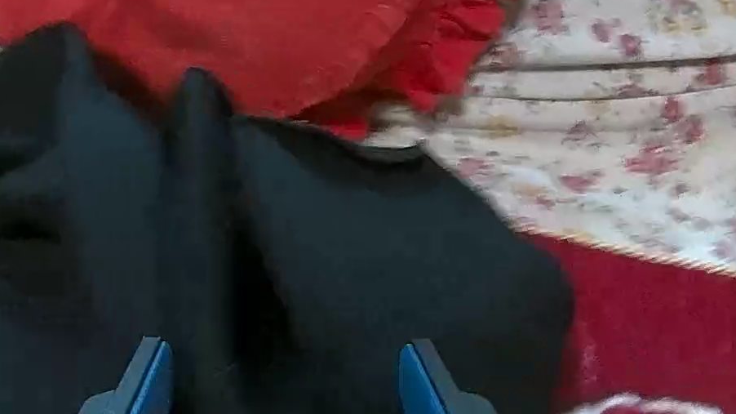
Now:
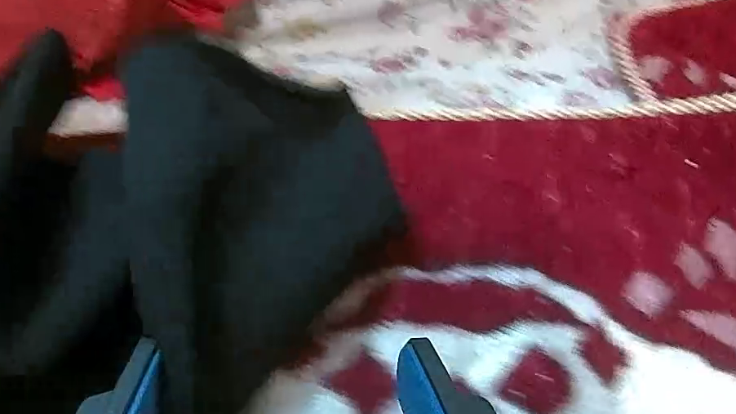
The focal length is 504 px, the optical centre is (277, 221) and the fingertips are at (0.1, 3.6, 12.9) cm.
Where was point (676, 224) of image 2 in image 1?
out of view
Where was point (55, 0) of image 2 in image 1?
[289, 40]
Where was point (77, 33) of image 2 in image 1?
[302, 79]
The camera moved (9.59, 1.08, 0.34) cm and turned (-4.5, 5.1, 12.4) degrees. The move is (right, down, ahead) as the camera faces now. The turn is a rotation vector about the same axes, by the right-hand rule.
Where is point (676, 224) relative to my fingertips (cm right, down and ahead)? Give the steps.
In image 1: out of view, so can't triangulate
Estimated depth ≈ 16.2 cm
Right of the camera ≈ 16.8 cm
Down from the camera ≈ 0.1 cm
Offset = (right, down, depth) − fingertips = (16.8, 0.1, 16.2) − (0.1, 3.6, 12.9) = (16.7, -3.5, 3.3) cm
If I closed now, would that point be between the fingertips? no
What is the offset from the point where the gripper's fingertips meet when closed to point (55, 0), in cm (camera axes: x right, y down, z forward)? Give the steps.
In image 1: (289, 40)
Lens distortion: too large to triangulate
Estimated depth ≈ 26.5 cm
Right of the camera ≈ -13.6 cm
Down from the camera ≈ -13.6 cm
Offset = (right, down, depth) − fingertips = (-13.6, -13.6, 26.5) − (0.1, 3.6, 12.9) = (-13.7, -17.2, 13.6) cm
If I closed now, would that point be between the fingertips? no
